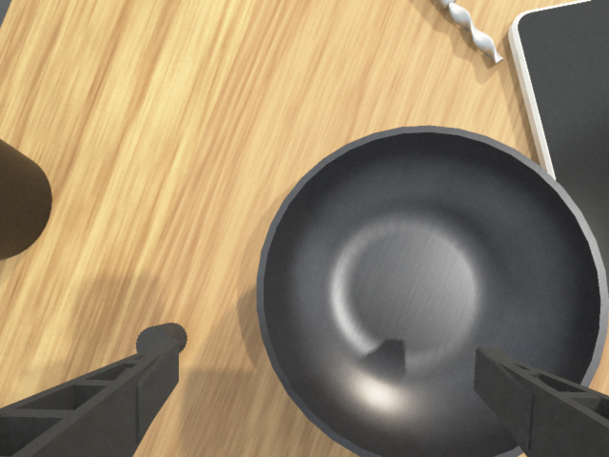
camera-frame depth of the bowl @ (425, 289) 20 centimeters
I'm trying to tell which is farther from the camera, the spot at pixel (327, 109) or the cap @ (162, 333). The spot at pixel (327, 109)
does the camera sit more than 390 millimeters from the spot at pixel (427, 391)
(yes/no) No
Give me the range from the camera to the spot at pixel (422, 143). 19 centimeters
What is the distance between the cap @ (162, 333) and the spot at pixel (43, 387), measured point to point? 8 centimeters
